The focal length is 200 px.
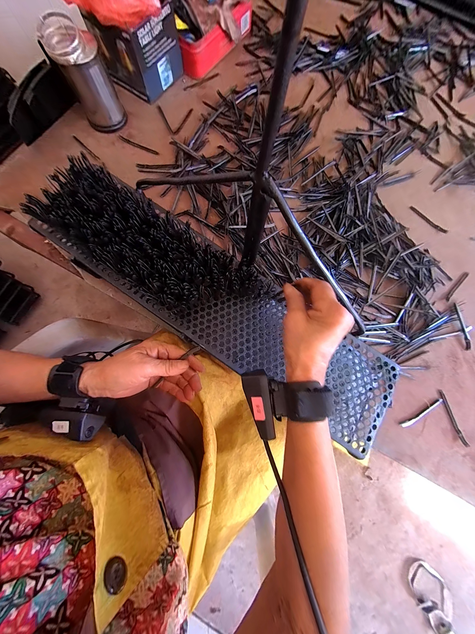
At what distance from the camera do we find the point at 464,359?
396mm

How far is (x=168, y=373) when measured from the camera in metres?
0.26

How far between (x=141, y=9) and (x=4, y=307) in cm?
94.7

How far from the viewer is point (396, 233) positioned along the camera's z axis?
40.4cm

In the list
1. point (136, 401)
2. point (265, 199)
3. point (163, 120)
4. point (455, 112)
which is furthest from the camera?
point (455, 112)

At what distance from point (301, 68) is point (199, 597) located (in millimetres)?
1075

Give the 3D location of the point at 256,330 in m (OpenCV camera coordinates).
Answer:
(0.028, 0.020, 0.300)

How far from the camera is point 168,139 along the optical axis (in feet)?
1.49

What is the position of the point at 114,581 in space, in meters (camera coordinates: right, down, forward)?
(-0.111, 0.239, 0.182)

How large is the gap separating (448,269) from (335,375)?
1.275 ft

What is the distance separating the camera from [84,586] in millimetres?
170

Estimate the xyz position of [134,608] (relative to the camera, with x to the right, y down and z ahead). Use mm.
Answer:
(-92, 259, 179)

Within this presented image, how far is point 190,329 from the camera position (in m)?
0.29

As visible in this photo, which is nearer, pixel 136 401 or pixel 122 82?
pixel 136 401

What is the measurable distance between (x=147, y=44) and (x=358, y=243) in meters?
0.58

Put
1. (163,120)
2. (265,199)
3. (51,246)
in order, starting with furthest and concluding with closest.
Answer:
(163,120), (51,246), (265,199)

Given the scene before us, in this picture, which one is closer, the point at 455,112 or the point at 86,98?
the point at 86,98

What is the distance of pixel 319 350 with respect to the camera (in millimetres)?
192

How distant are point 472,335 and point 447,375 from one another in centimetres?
10.8

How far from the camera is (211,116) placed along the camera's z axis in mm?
465

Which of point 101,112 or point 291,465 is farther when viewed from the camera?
point 101,112

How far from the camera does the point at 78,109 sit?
448 millimetres

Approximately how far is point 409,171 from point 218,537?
2.752ft
